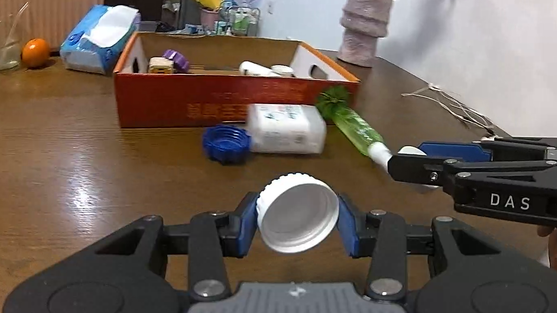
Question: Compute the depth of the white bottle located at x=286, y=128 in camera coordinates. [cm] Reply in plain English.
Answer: The white bottle located at x=286, y=128 appears at a camera distance of 32.9 centimetres.

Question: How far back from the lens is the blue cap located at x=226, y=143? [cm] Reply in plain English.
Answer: The distance between the lens and the blue cap located at x=226, y=143 is 31.1 centimetres.

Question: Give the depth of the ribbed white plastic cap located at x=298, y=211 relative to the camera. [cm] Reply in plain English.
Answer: The ribbed white plastic cap located at x=298, y=211 sits 14.2 centimetres from the camera.

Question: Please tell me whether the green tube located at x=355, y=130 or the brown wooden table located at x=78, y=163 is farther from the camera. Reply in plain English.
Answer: From the camera's viewpoint, the farther of the green tube located at x=355, y=130 and the brown wooden table located at x=78, y=163 is the green tube.

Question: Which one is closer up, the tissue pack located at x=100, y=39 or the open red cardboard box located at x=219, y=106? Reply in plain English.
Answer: Of the two, the tissue pack located at x=100, y=39 and the open red cardboard box located at x=219, y=106, the one nearest the camera is the open red cardboard box.

